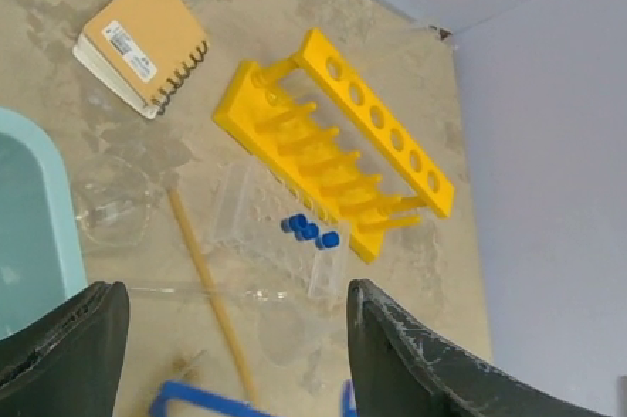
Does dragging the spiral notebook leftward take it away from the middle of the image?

Yes

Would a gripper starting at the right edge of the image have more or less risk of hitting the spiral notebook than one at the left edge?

Less

